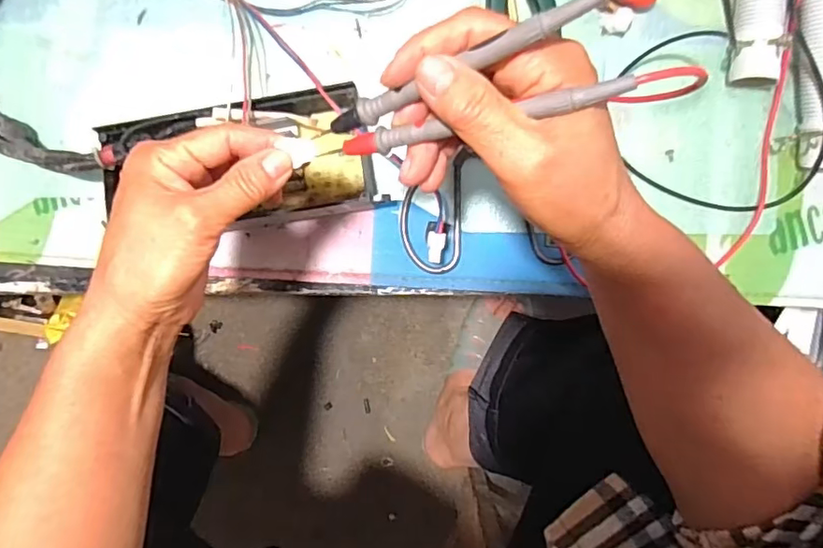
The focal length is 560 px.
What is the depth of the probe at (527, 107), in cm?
24.2
